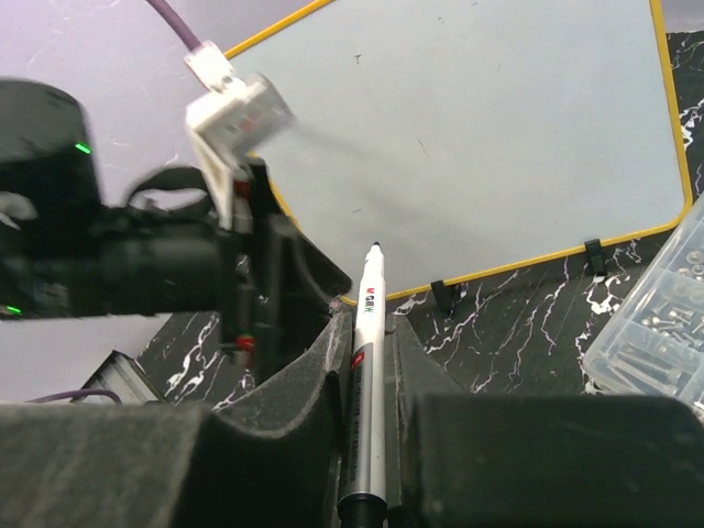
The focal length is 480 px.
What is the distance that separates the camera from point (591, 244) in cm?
40.6

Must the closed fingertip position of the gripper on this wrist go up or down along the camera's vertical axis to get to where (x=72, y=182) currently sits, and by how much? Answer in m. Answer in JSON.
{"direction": "up", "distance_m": 0.054}

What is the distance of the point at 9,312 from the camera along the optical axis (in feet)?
0.815

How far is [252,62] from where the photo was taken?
0.418m

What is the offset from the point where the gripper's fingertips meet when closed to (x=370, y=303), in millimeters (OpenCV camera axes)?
(0, -6, 7)

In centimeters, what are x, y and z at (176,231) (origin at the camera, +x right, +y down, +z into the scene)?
(-9.4, -1.8, 26.8)

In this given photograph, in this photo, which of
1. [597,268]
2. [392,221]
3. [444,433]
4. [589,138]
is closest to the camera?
[444,433]

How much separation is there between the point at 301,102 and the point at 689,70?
1.413ft

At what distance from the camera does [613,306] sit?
393mm

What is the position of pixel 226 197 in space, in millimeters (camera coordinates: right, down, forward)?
(-62, -33, 244)

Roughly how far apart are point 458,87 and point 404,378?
0.327m

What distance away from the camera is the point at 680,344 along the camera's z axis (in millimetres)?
318

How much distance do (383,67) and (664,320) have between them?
0.954ft

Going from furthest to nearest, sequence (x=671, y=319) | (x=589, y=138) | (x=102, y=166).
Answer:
(x=102, y=166), (x=589, y=138), (x=671, y=319)

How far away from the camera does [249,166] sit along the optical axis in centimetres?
27.4

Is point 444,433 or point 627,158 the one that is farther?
point 627,158

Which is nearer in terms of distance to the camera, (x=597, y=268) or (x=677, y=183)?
(x=677, y=183)

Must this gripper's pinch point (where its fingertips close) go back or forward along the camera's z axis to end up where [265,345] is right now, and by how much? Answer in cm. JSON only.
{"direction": "forward", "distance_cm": 9.9}

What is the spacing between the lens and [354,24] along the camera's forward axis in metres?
0.370

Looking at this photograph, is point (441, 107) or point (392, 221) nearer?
point (441, 107)

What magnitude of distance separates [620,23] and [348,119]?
22.0 cm

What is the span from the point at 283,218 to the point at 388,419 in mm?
152

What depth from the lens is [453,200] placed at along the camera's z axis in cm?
42.8

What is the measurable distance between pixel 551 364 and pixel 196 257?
0.977 feet

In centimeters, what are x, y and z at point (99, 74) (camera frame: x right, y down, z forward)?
(-33.6, -25.4, 66.9)

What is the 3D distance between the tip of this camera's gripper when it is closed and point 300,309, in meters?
0.112

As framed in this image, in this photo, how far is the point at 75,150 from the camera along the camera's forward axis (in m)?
0.205
